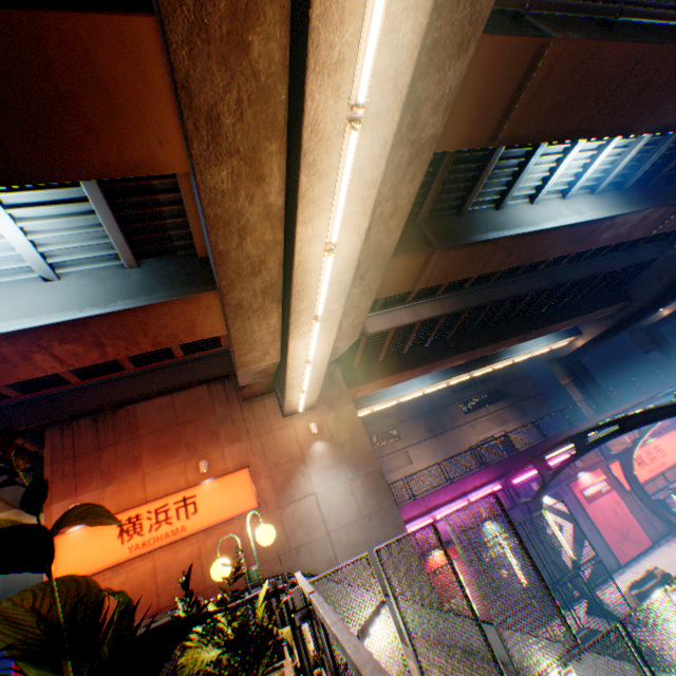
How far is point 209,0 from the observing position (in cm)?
366

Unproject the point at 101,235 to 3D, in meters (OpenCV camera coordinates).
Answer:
(-5.61, -2.45, 8.04)

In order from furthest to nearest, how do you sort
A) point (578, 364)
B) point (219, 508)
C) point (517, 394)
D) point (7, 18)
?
point (517, 394)
point (578, 364)
point (219, 508)
point (7, 18)

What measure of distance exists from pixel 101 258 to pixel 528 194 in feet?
47.8

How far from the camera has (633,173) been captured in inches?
560

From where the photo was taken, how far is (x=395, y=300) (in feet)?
54.4

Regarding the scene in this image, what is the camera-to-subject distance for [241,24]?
12.9 feet

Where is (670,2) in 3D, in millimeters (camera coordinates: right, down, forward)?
(8216, -8294, 8359)

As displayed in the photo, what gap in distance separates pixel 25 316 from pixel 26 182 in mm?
3835

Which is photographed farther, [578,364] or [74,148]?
[578,364]

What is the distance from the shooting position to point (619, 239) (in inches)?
633

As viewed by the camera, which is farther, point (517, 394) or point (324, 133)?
point (517, 394)

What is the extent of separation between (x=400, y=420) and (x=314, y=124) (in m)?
40.9

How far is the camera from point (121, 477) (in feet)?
42.4

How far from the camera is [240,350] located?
10.0 metres

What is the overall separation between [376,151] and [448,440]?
138 feet

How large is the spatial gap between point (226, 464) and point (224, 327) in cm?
655

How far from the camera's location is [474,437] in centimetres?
4275

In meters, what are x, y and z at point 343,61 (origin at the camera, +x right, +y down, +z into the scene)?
(0.07, -3.32, 4.07)

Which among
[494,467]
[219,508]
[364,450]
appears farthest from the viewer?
[494,467]

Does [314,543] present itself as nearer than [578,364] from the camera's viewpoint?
Yes

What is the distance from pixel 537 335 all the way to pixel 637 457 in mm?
9889

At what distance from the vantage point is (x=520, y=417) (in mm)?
45562
